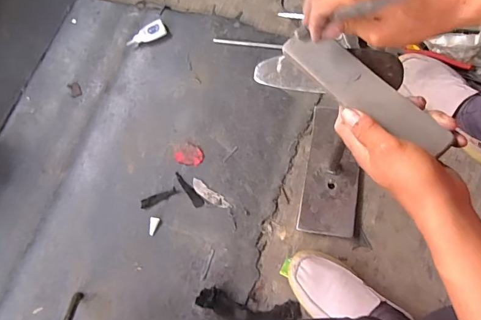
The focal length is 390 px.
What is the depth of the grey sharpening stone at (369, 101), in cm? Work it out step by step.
Opposite edges: (292, 37), (442, 155)
True size ≈ 19.0 cm
Size in pixels = √((442 − 292)² + (155 − 37)²) = 191 px
Distance from the camera = focal length × true size / size in pixels = 390 × 19.0 / 191 = 38.8 cm
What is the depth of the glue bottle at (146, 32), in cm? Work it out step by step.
Opposite edges: (127, 45), (164, 24)
True size ≈ 9.6 cm
Size in pixels = √((164 − 127)² + (45 − 24)²) = 43 px
Distance from the camera = focal length × true size / size in pixels = 390 × 9.6 / 43 = 87.1 cm
